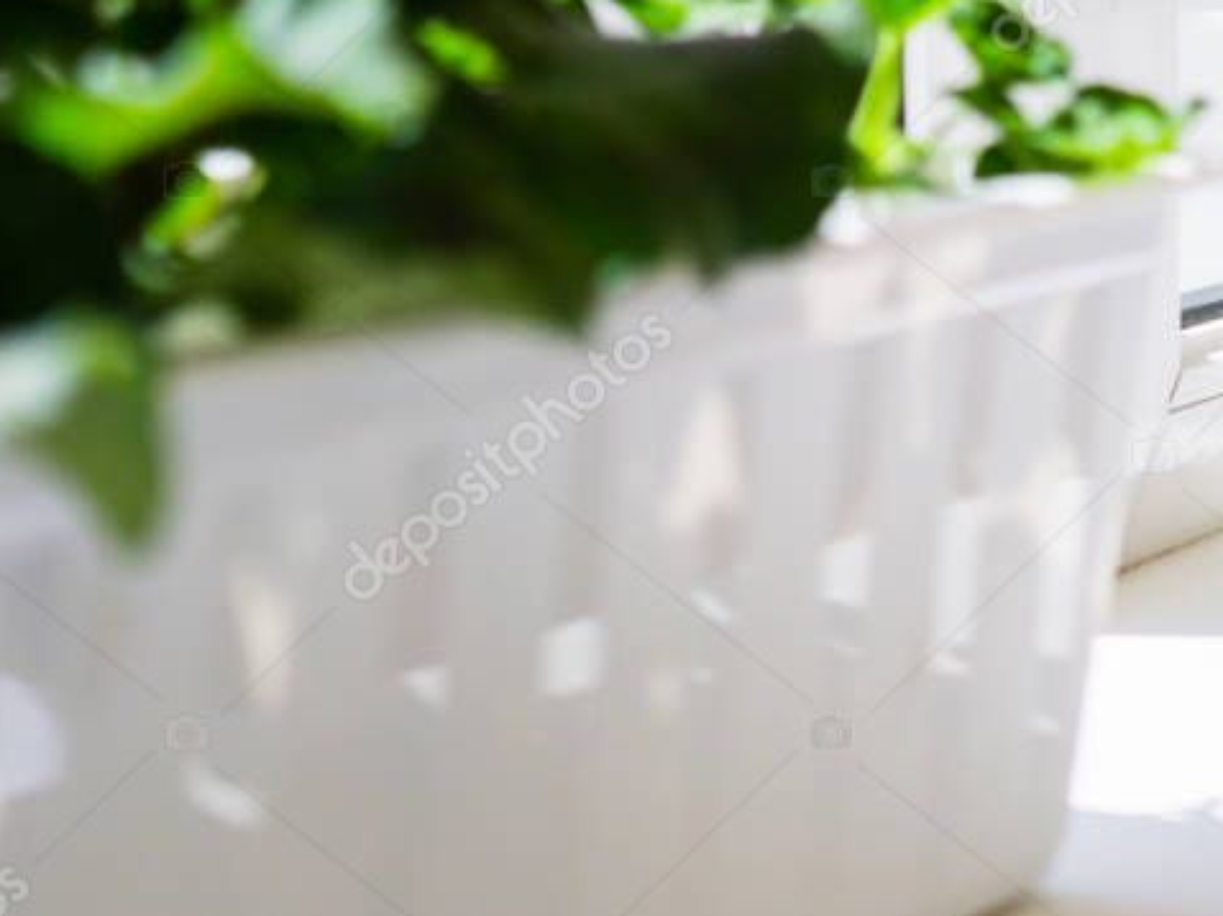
**How much distance separates the camera from the green leaf at pixel (244,78)? Answer in centimeters. Roughly is fine. Number only.**
76

